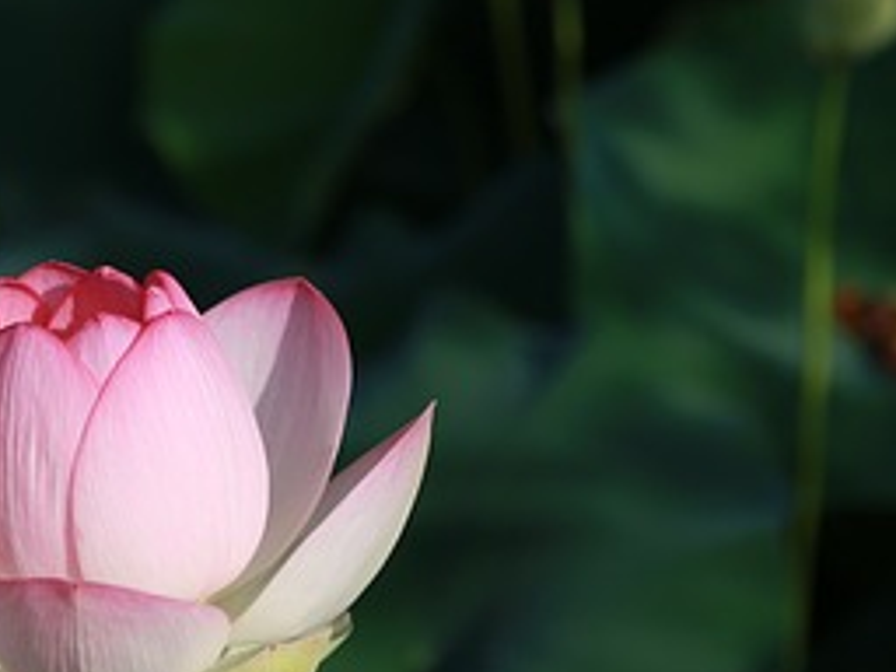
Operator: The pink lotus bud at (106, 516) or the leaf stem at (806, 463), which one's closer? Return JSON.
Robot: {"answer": "pink lotus bud"}
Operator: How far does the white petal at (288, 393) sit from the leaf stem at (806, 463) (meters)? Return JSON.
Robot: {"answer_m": 0.92}
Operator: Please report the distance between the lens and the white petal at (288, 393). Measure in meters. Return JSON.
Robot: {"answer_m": 1.46}
